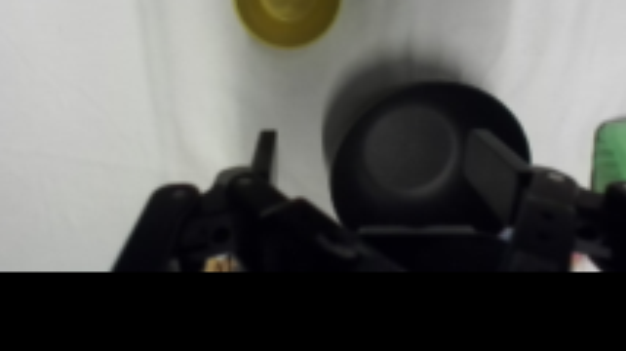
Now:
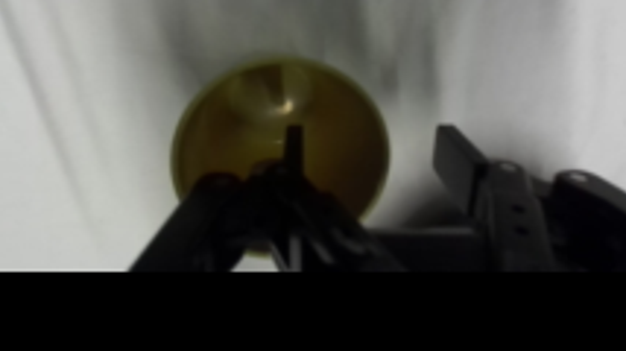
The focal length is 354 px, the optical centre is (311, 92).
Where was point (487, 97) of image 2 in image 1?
[426, 17]
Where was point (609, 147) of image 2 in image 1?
[511, 68]
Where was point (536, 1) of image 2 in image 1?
out of view
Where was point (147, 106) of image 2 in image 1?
out of view
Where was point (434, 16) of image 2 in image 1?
out of view
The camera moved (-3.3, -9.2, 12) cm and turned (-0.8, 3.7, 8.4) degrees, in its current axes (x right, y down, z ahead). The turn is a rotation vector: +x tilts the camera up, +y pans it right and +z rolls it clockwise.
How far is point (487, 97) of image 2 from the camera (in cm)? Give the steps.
In image 1: (426, 17)
Lens distortion: small
Corrected for the turn = (426, 17) rotated by (0.8, -3.7, -8.4) degrees = (389, -1)
Disparity in x = 389 - 487 = -98 px
Pixels from centre = 389 - 311 = 78 px
Depth = (focal length * move right - pixels from centre * move ahead) / disparity = (354 * (-3.3) - 78 * 12) / (-98) = (-1168.2 - 936) / (-98) = -2104.2 / (-98) = 21.5 cm
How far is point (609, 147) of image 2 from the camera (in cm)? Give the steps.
In image 1: (511, 68)
Lens distortion: small
Corrected for the turn = (511, 68) rotated by (0.8, -3.7, -8.4) degrees = (476, 37)
Disparity in x = 476 - 609 = -133 px
Pixels from centre = 476 - 311 = 165 px
Depth = (focal length * move right - pixels from centre * move ahead) / disparity = (354 * (-3.3) - 165 * 12) / (-133) = (-1168.2 - 1980) / (-133) = -3148.2 / (-133) = 23.7 cm
